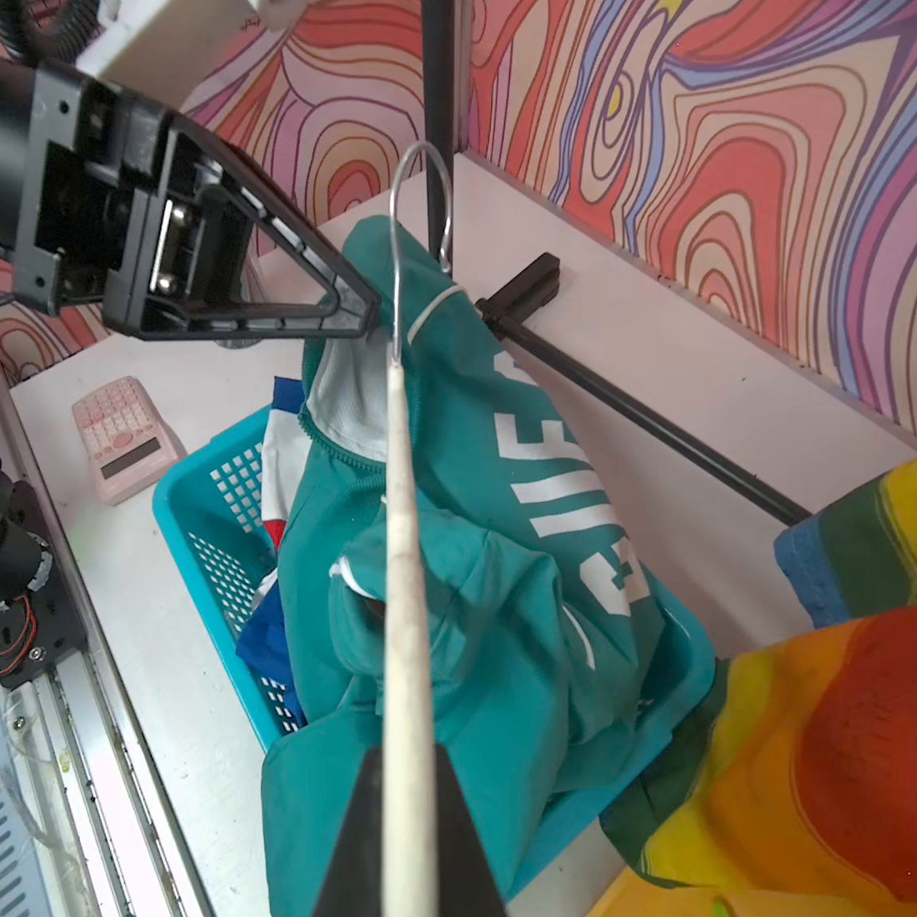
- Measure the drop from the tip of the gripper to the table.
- I'd estimate 34.8 cm.
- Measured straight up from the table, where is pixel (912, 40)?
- Its height is 25.0 cm.
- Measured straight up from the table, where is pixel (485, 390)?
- It's 17.2 cm up.
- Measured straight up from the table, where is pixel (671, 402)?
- It's 0.0 cm up.
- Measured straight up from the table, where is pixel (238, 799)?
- It's 0.0 cm up.
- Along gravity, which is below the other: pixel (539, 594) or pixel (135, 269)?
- Pixel (539, 594) is lower.
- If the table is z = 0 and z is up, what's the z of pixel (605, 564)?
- Its height is 16.2 cm.
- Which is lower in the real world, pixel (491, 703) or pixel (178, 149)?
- It's pixel (491, 703).
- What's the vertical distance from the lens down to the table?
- It's 45.6 cm up.
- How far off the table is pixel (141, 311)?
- Its height is 33.3 cm.
